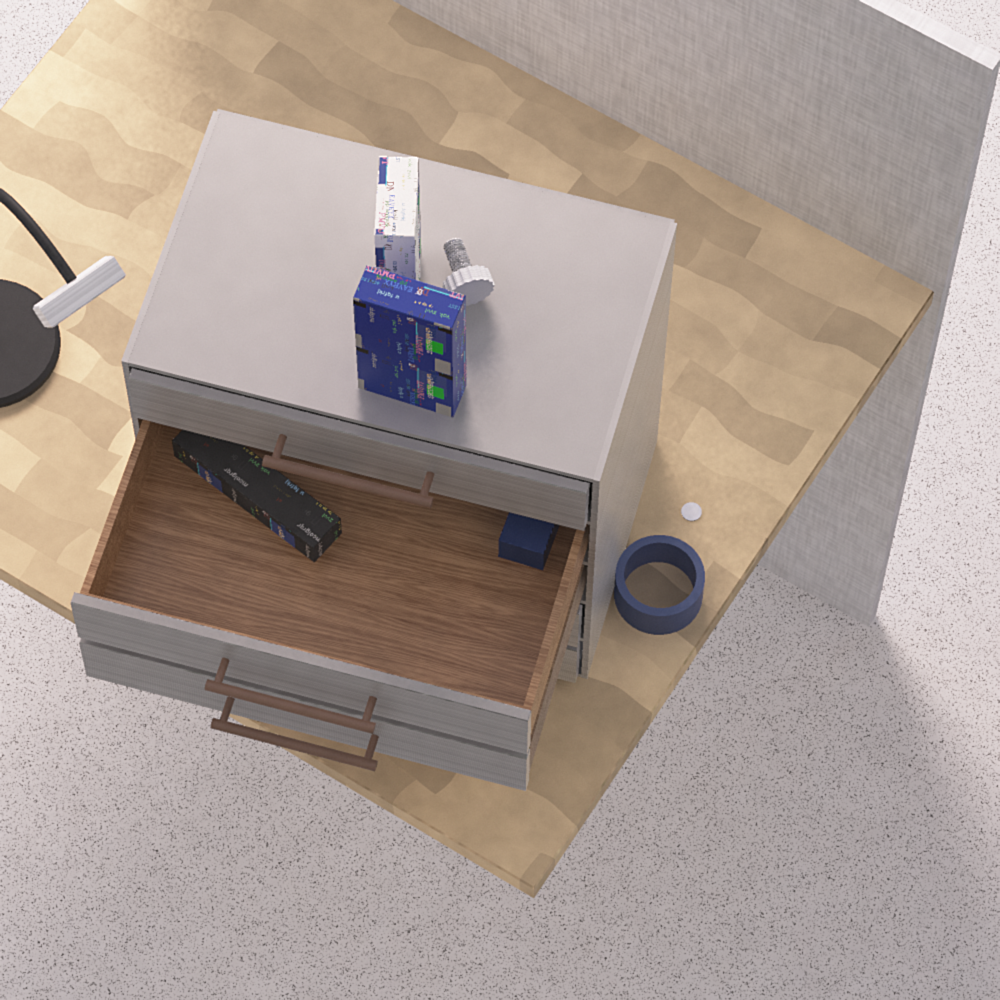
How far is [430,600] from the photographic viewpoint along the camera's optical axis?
369.4 centimetres

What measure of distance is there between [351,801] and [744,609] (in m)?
0.58

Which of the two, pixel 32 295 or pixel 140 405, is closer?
pixel 140 405

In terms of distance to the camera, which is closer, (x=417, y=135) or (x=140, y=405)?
(x=140, y=405)

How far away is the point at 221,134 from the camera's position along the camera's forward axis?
3.72 metres

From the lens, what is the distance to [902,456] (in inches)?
178.26

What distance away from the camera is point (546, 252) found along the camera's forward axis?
3663 millimetres

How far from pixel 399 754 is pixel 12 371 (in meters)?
0.70

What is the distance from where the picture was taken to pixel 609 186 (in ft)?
13.89

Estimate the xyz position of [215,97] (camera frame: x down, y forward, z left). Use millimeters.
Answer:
(-456, 4283, 322)

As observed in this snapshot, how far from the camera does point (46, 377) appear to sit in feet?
13.48

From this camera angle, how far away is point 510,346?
3616 mm

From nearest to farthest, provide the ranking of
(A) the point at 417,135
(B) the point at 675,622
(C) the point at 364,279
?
(C) the point at 364,279, (B) the point at 675,622, (A) the point at 417,135

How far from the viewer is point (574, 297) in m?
3.64

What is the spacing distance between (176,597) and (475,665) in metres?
0.30

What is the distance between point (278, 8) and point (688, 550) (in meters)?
0.84

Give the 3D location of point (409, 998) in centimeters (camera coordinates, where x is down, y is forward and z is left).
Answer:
(62.4, 473.2, 11.3)
